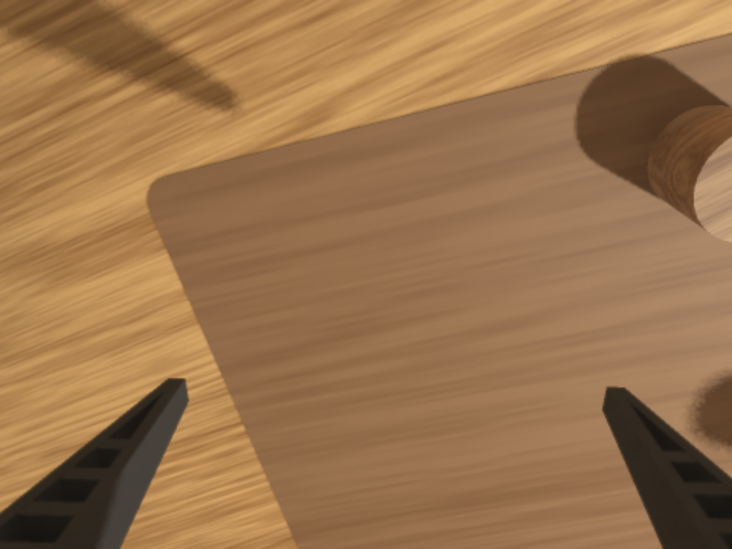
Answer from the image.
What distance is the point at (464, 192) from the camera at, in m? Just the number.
0.193
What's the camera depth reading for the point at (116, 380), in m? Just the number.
0.232
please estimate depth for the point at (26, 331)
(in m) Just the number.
0.223
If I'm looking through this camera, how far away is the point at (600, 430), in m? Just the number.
0.233
